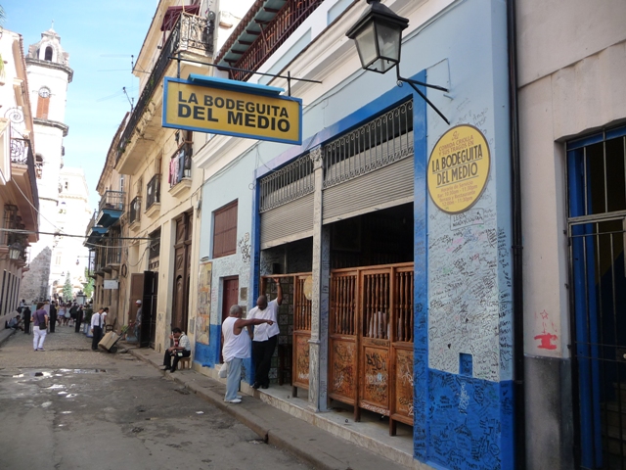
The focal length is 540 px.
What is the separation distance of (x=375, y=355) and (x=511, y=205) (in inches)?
107

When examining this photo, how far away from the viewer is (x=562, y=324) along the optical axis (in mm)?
4184

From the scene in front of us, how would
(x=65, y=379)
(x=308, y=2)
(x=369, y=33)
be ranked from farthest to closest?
(x=65, y=379), (x=308, y=2), (x=369, y=33)

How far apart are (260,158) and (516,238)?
19.9ft

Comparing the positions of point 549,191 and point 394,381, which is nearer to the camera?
point 549,191

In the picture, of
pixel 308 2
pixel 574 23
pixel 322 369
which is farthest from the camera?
pixel 308 2

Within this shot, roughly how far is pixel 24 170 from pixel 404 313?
17.6 m

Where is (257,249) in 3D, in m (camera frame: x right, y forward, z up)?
(-0.98, 9.60, -0.25)

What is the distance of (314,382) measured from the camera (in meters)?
7.27

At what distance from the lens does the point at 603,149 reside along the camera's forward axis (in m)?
4.32

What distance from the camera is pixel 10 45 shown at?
18984mm

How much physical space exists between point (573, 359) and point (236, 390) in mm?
5728

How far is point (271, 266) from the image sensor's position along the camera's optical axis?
377 inches

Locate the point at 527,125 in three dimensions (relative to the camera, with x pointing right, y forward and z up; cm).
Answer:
(181, 459, 92)

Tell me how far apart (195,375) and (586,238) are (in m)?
9.31

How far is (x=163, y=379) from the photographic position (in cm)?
1180

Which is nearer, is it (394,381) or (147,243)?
(394,381)

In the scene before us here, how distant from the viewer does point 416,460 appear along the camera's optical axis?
5191 mm

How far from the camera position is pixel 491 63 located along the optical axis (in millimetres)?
4734

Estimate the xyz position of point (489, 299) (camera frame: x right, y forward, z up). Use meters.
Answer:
(1.48, 4.54, -0.54)

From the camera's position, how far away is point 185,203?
1468cm

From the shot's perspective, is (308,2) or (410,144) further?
(308,2)

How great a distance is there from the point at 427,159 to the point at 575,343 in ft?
7.28
